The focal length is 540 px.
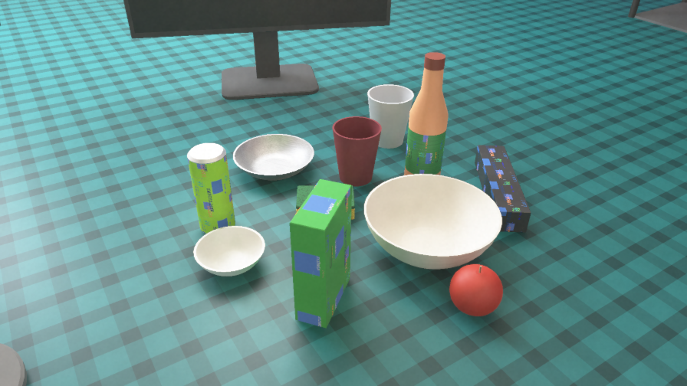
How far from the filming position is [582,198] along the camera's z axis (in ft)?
2.940

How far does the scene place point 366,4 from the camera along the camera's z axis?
1.211 m

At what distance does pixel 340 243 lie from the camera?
2.132 ft

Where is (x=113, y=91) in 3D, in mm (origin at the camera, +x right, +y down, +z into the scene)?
(-523, -231, 1228)

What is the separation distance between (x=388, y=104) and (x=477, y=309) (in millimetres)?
438

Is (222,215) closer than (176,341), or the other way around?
(176,341)

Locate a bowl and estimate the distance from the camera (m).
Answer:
(229,250), 0.774 m

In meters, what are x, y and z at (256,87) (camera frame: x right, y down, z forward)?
(-0.198, -0.240, 1.228)

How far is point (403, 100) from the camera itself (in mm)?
1028

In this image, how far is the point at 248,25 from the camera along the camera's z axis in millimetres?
1189

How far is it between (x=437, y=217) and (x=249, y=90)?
58.7 centimetres

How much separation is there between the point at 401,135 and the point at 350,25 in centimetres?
36.0

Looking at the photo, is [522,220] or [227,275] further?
[522,220]

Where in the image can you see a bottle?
(428, 121)

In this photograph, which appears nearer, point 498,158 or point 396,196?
point 396,196

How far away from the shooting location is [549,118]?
113.8cm

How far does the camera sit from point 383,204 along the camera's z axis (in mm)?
816

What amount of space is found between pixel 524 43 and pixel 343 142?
0.896 metres

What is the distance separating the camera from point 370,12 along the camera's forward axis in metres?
1.223
